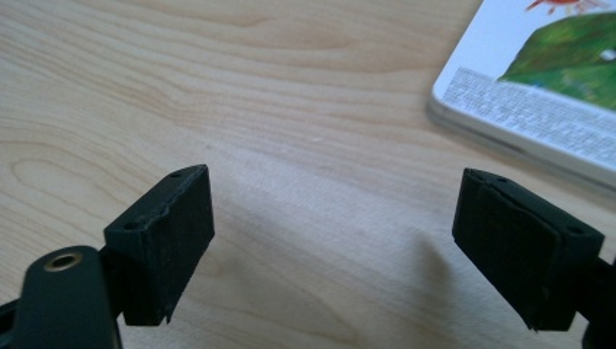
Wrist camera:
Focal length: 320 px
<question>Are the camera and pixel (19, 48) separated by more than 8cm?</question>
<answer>yes</answer>
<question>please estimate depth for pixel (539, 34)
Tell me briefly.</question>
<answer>Roughly 14.5cm.</answer>
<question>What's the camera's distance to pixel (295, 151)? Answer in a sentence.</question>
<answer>Its depth is about 13.1cm.</answer>
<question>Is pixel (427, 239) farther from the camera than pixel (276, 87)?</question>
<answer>no</answer>
